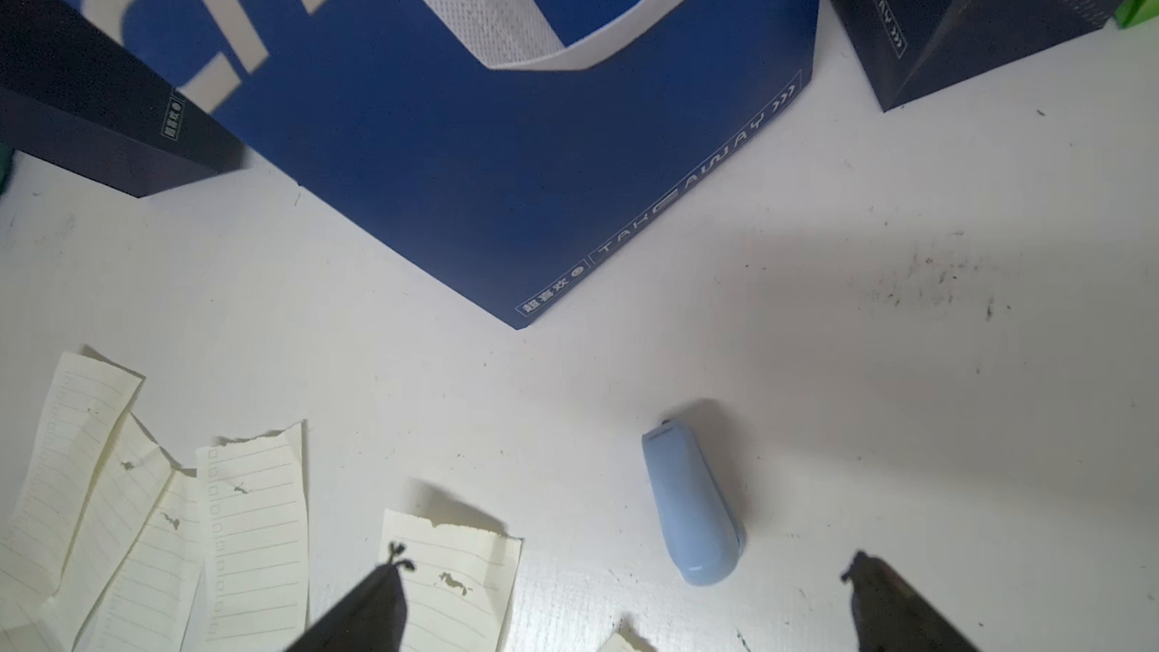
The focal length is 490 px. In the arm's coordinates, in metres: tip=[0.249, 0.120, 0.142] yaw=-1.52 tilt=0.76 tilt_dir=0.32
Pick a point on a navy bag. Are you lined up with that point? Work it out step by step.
Navy bag: pixel (500, 84)
Where the gripper would land if lowered vertically: (685, 525)
Gap right in the picture ≈ -0.045 m
Gap up in the picture ≈ 0.130 m
Picture right, in the arm's axes = (cos(yaw), sin(yaw)) = (cos(-1.52), sin(-1.52)) = (0.051, -0.999)
Picture up, in the arm's axes = (-sin(yaw), cos(yaw)) = (0.999, 0.051)
Move = gap right × picture right + gap up × picture up = -0.045 × (0.051, -0.999) + 0.130 × (0.999, 0.051) = (0.128, 0.052) m
New position = tip + move = (0.249, 0.120) + (0.128, 0.052) = (0.377, 0.172) m
Length of the move = √(0.128² + 0.052²) = 0.138 m
Lined up (within 0.02 m)? 0.138 ≥ 0.02, so no
